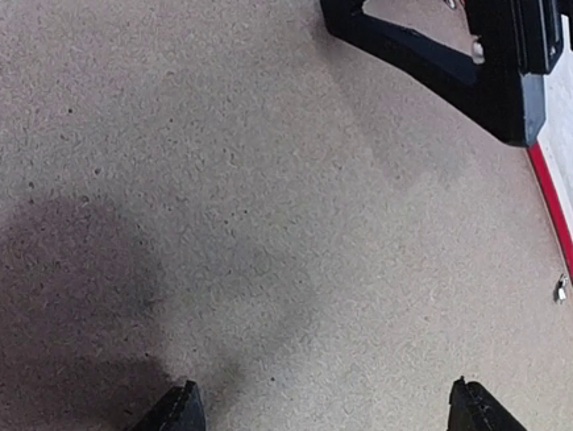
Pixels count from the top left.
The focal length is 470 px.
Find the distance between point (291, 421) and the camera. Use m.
0.119
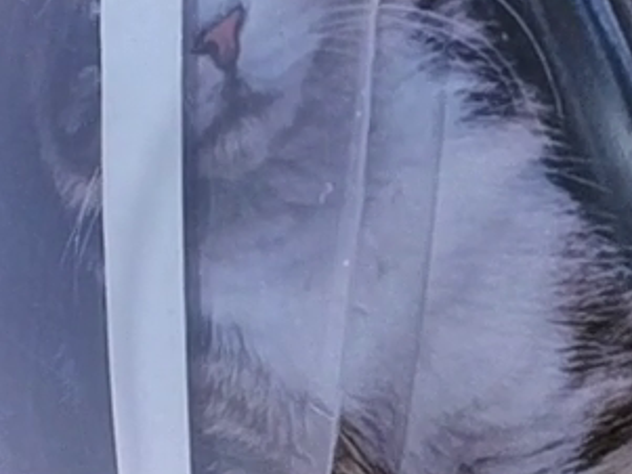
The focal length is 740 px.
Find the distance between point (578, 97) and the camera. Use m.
0.076
